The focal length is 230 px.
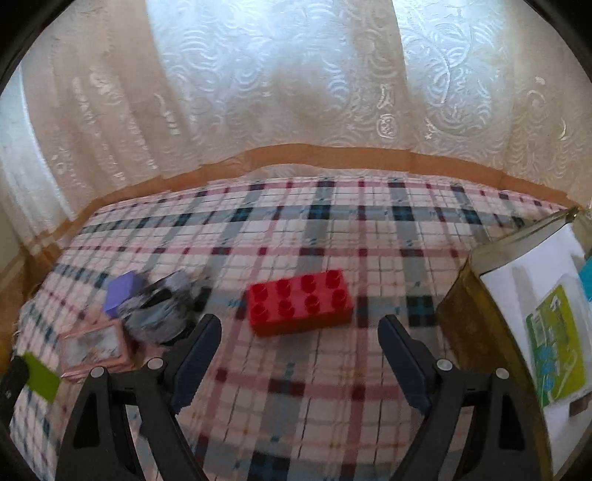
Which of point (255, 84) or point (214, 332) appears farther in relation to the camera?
point (255, 84)

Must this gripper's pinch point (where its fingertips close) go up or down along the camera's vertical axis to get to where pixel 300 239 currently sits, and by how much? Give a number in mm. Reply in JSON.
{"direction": "up", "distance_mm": 50}

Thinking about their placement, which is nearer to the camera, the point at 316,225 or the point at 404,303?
the point at 404,303

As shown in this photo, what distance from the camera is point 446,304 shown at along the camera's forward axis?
0.11 meters

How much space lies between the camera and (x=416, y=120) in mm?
195

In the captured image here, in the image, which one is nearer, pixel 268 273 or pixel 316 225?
pixel 268 273

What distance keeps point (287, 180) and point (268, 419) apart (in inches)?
9.61

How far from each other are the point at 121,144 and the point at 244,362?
14.58 inches

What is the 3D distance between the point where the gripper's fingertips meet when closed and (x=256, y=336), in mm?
32

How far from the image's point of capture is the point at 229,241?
20.2 centimetres

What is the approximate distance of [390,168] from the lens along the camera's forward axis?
0.24m

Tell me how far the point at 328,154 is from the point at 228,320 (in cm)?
21.3

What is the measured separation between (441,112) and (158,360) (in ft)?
1.00

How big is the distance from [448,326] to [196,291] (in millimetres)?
181

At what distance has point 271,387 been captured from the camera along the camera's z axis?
112 millimetres

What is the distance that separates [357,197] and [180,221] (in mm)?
204

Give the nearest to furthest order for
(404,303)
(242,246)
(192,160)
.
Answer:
(404,303), (242,246), (192,160)

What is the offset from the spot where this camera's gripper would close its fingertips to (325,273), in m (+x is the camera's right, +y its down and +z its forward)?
(0.015, -0.025, 0.009)

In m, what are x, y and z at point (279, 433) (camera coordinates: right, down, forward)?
(-0.010, 0.094, 0.092)

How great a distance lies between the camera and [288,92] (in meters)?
0.21

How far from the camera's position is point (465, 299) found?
3.70 inches

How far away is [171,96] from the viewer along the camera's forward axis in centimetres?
19.2

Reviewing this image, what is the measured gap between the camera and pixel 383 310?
0.447 ft

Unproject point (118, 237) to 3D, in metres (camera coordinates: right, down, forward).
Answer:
(-0.256, -0.025, 0.250)

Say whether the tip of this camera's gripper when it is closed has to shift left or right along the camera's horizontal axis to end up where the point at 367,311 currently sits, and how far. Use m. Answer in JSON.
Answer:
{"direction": "right", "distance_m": 0.043}

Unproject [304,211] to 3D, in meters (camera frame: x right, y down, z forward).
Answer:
(0.006, -0.042, 0.217)

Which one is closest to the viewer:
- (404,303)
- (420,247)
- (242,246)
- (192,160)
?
(404,303)
